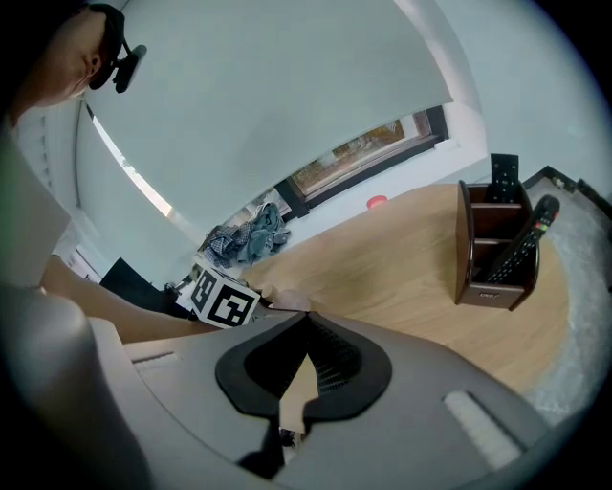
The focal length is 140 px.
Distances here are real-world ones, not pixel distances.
### Q: distance between pixel x=374, y=316 and pixel x=251, y=226? Use a full sentence.
The actual distance between pixel x=374, y=316 and pixel x=251, y=226 is close to 27.1 in.

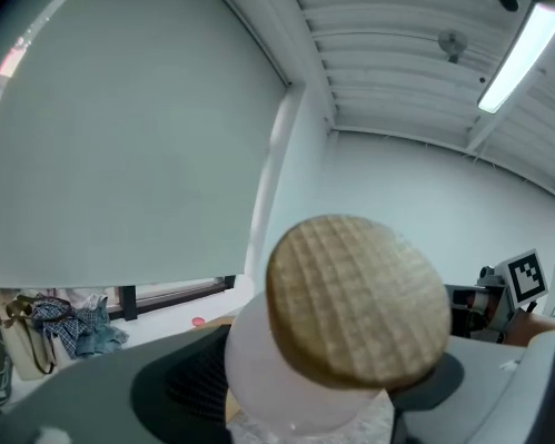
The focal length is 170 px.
### Q: distance between pixel x=226, y=171 and pixel x=274, y=135? Use a full sentence.
The actual distance between pixel x=226, y=171 and pixel x=274, y=135 is close to 27.0 in.

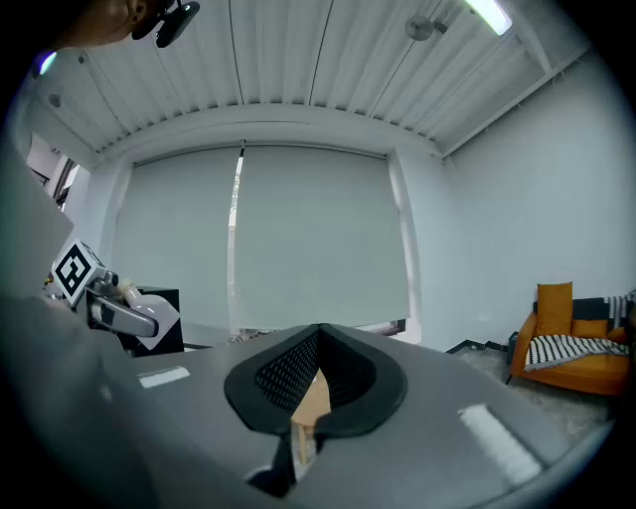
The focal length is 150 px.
### Q: distance between pixel x=229, y=124 and pixel x=415, y=230? Use a full sentence.
The actual distance between pixel x=229, y=124 and pixel x=415, y=230 is close to 89.0 in.

